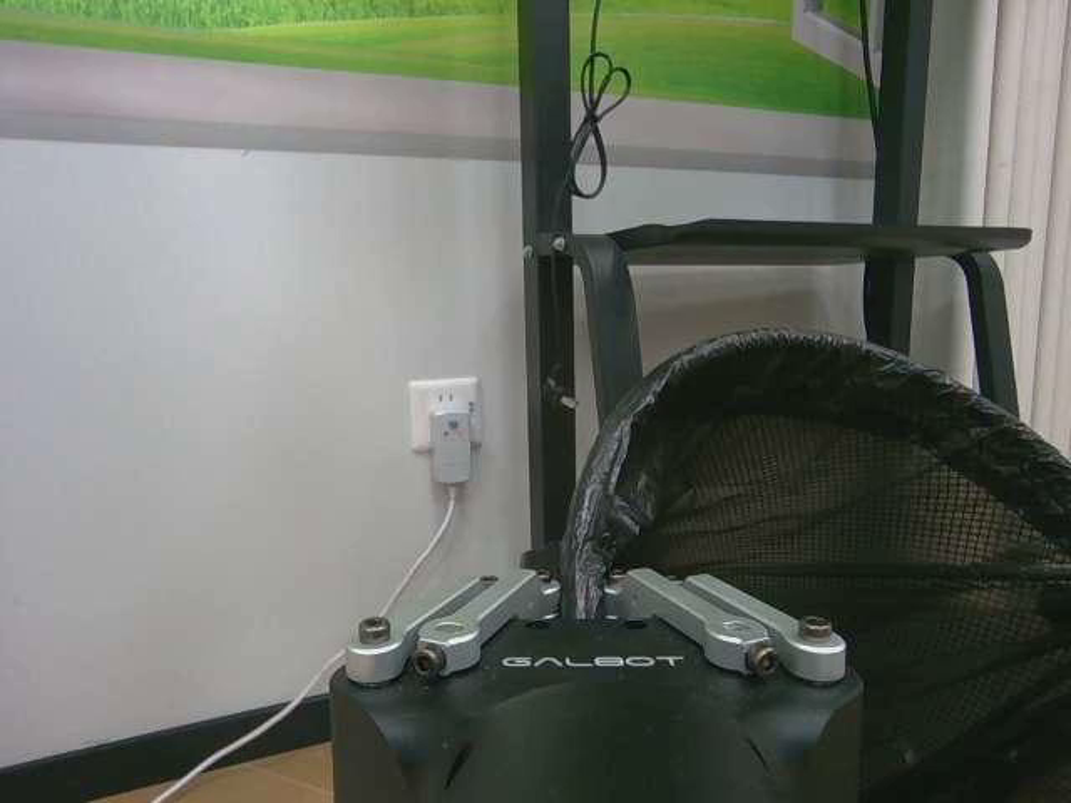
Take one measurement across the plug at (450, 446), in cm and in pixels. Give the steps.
True span ≈ 8.5 cm
Endpoints: (450, 412), (450, 484)
Apparent span = 484 - 412 = 72 px
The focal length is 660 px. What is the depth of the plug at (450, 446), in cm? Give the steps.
Distance = focal length × true span / apparent span = 660 × 8.5 / 72 = 77.9 cm
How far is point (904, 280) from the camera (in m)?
0.876
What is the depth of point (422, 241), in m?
0.753
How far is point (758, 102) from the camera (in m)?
0.889
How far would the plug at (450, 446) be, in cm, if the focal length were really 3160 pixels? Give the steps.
Distance = focal length × true span / apparent span = 3160 × 8.5 / 72 = 373.1 cm
